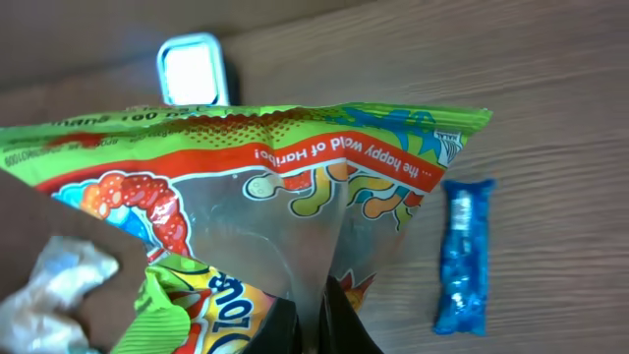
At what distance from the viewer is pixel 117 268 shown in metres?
0.49

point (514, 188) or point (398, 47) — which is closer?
point (514, 188)

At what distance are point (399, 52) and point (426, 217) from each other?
234 mm

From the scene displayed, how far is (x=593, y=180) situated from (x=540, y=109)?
0.348ft

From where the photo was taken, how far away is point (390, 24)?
459mm

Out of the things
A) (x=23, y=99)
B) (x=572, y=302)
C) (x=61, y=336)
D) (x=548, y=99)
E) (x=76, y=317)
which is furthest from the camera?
(x=23, y=99)

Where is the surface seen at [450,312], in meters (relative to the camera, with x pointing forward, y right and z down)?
(0.370, 0.163, 0.160)

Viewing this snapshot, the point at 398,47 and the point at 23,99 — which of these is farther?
the point at 23,99

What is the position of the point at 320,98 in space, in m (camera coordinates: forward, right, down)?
(0.464, 0.013, -0.111)

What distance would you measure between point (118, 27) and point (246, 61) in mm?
198

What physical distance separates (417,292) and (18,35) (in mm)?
673

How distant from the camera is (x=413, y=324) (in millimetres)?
403

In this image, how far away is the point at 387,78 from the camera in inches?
17.70

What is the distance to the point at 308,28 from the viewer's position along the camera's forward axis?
1.582 ft

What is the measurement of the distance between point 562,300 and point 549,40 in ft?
1.08

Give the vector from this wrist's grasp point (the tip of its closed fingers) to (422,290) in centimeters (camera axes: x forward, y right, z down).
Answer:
(31.1, 14.2, 11.2)

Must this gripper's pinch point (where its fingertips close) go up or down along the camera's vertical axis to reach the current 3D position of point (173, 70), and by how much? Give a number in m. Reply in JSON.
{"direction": "up", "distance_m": 0.174}

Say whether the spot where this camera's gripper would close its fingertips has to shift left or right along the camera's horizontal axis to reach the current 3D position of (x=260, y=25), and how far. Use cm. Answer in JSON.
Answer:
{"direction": "left", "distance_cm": 7.9}

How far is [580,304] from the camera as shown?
372 millimetres

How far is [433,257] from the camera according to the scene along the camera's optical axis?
1.341ft

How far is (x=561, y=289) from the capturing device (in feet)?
1.24

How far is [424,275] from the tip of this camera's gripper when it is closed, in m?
0.36

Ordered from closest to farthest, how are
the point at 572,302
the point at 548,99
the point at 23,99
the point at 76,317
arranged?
the point at 572,302 → the point at 548,99 → the point at 76,317 → the point at 23,99

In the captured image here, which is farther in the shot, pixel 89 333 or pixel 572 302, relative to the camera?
pixel 89 333

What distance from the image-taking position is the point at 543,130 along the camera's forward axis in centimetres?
40.4

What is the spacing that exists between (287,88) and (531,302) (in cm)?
42.5

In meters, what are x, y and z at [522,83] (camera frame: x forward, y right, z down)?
(0.416, 0.278, -0.122)
